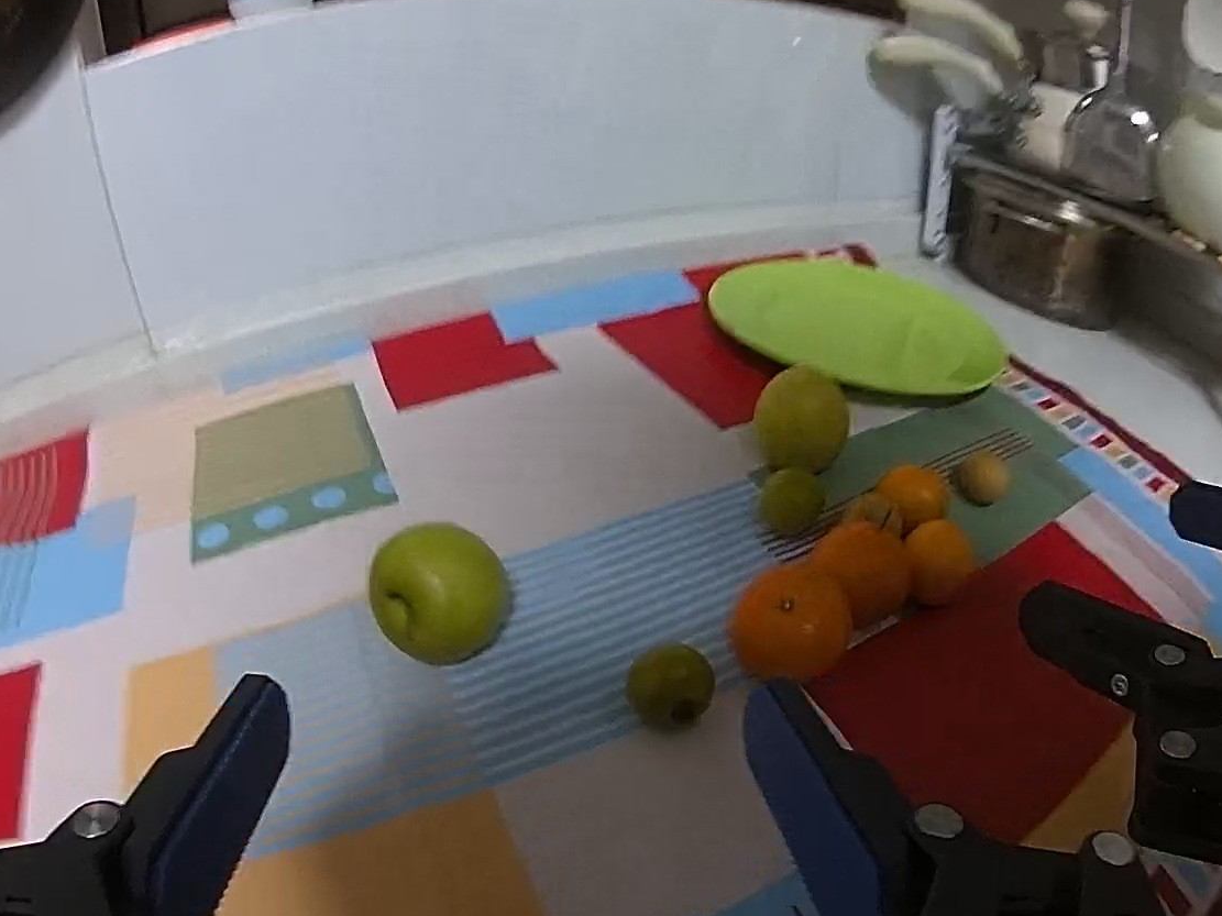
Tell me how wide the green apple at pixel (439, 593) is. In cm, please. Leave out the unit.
5.1
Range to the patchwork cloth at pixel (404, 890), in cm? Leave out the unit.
17.3
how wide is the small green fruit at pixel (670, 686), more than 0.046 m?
no
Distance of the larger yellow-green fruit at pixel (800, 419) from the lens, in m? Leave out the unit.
0.291
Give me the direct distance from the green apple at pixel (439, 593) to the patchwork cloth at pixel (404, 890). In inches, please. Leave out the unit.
3.8
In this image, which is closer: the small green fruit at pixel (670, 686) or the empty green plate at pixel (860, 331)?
small green fruit
